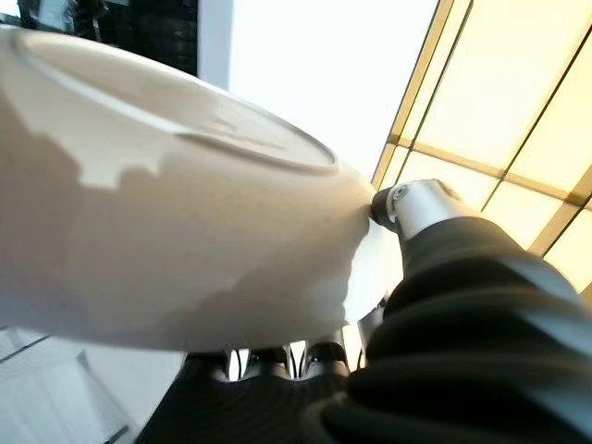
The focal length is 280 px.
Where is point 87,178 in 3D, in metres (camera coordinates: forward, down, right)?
(0.067, -0.012, -0.049)

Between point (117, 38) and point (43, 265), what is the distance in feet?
1.48

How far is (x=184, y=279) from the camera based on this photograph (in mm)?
75

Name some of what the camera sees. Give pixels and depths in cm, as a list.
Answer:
- plate [156,212]: 7.1 cm

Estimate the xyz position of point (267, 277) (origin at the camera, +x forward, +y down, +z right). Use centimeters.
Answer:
(8.5, 1.5, -0.8)

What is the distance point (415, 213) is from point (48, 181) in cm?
9.2

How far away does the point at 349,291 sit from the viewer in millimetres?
101

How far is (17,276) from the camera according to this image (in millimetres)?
65

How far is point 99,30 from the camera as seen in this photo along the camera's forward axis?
14.60 inches

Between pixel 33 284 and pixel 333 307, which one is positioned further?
pixel 333 307

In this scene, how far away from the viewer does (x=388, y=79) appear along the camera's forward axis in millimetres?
535

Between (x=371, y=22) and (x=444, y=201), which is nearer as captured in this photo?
(x=444, y=201)

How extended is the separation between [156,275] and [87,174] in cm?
2.9

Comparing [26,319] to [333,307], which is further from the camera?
[333,307]

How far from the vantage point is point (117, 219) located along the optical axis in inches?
2.69

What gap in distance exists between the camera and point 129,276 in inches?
2.75

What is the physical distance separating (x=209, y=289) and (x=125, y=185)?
3.4cm

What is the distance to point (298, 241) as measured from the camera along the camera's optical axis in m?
0.09
